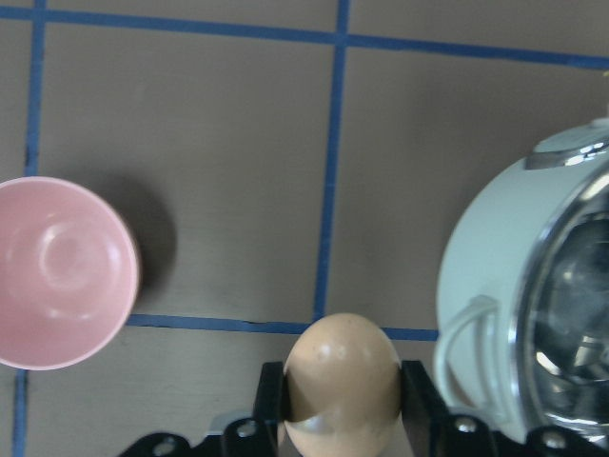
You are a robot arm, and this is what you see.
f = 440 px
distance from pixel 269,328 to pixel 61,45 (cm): 28
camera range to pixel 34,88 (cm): 35
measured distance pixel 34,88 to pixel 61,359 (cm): 21
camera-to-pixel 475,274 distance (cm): 30
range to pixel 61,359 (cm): 31
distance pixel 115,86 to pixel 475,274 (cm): 31
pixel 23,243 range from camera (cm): 34
